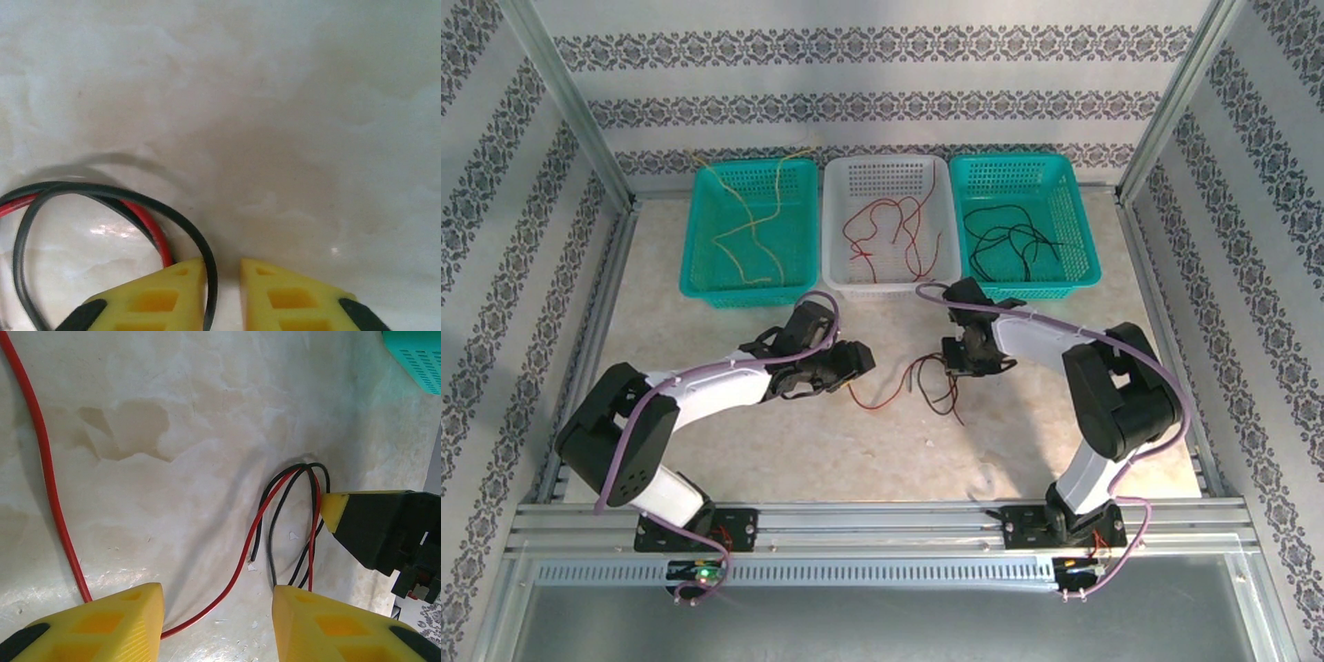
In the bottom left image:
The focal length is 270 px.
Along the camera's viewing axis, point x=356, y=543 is 0.203 m out.
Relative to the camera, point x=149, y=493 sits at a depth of 0.130 m.
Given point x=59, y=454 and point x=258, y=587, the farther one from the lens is point x=258, y=587.
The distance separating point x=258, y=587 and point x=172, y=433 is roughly 0.137 m.
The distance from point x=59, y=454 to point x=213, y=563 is 0.106 m.
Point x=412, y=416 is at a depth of 0.377 m.
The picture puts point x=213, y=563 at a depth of 0.170 m.
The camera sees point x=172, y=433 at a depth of 0.132 m.
